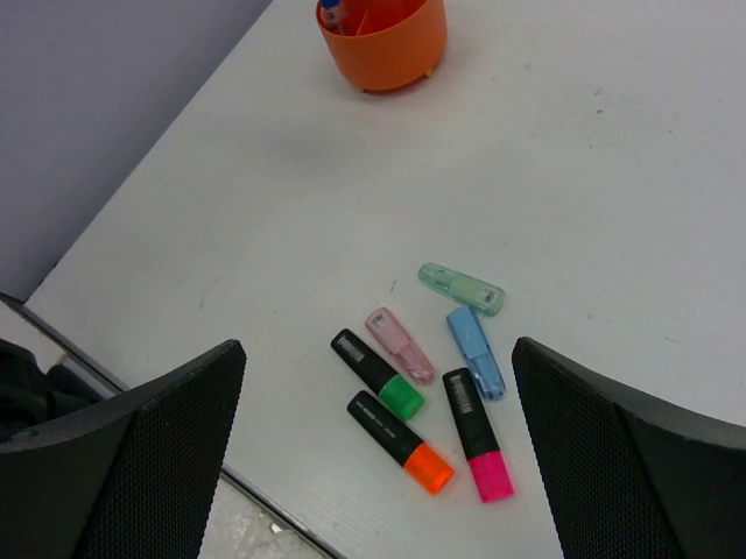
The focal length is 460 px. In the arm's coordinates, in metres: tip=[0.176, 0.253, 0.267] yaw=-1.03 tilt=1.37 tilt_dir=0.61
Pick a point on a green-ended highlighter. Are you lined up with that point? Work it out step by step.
Green-ended highlighter: at (485, 297)
Going straight down, the gripper lands at: (478, 449)
Gap right in the picture ≈ 0.018 m
Gap up in the picture ≈ 0.128 m
Picture right, in the arm's axes = (cos(yaw), sin(yaw)) = (cos(-1.03), sin(-1.03)) = (0.515, -0.857)
Picture up, in the arm's axes = (-sin(yaw), cos(yaw)) = (0.857, 0.515)
Move = gap right * picture right + gap up * picture up = 0.018 * (0.515, -0.857) + 0.128 * (0.857, 0.515) = (0.119, 0.050) m
New position = tip + move = (0.176, 0.253) + (0.119, 0.050) = (0.295, 0.303) m
Length of the move = sqrt(0.119^2 + 0.050^2) = 0.129 m
Lined up (within 0.02 m)? 0.129 >= 0.02, so no
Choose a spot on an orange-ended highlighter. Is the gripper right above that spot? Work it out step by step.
Orange-ended highlighter: at (405, 447)
Going straight down, the gripper lands at: (478, 449)
Gap right in the picture ≈ -0.057 m
Gap up in the picture ≈ 0.004 m
Picture right, in the arm's axes = (cos(yaw), sin(yaw)) = (cos(-1.03), sin(-1.03)) = (0.515, -0.857)
Picture up, in the arm's axes = (-sin(yaw), cos(yaw)) = (0.857, 0.515)
Move = gap right * picture right + gap up * picture up = -0.057 * (0.515, -0.857) + 0.004 * (0.857, 0.515) = (-0.026, 0.051) m
New position = tip + move = (0.176, 0.253) + (-0.026, 0.051) = (0.150, 0.304) m
Length of the move = sqrt((-0.026)^2 + 0.051^2) = 0.057 m
Lined up (within 0.02 m)? 0.057 >= 0.02, so no
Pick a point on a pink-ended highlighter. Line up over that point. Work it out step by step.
Pink-ended highlighter: at (381, 323)
Going straight down, the gripper lands at: (478, 449)
Gap right in the picture ≈ -0.078 m
Gap up in the picture ≈ 0.115 m
Picture right, in the arm's axes = (cos(yaw), sin(yaw)) = (cos(-1.03), sin(-1.03)) = (0.515, -0.857)
Picture up, in the arm's axes = (-sin(yaw), cos(yaw)) = (0.857, 0.515)
Move = gap right * picture right + gap up * picture up = -0.078 * (0.515, -0.857) + 0.115 * (0.857, 0.515) = (0.058, 0.126) m
New position = tip + move = (0.176, 0.253) + (0.058, 0.126) = (0.234, 0.379) m
Length of the move = sqrt(0.058^2 + 0.126^2) = 0.139 m
Already lined up (within 0.02 m)? 0.139 >= 0.02, so no
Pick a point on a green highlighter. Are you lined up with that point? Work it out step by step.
Green highlighter: at (400, 396)
Going straight down, the gripper lands at: (478, 449)
Gap right in the picture ≈ -0.060 m
Gap up in the picture ≈ 0.045 m
Picture right, in the arm's axes = (cos(yaw), sin(yaw)) = (cos(-1.03), sin(-1.03)) = (0.515, -0.857)
Picture up, in the arm's axes = (-sin(yaw), cos(yaw)) = (0.857, 0.515)
Move = gap right * picture right + gap up * picture up = -0.060 * (0.515, -0.857) + 0.045 * (0.857, 0.515) = (0.008, 0.075) m
New position = tip + move = (0.176, 0.253) + (0.008, 0.075) = (0.184, 0.328) m
Length of the move = sqrt(0.008^2 + 0.075^2) = 0.075 m
Lined up (within 0.02 m)? 0.075 >= 0.02, so no
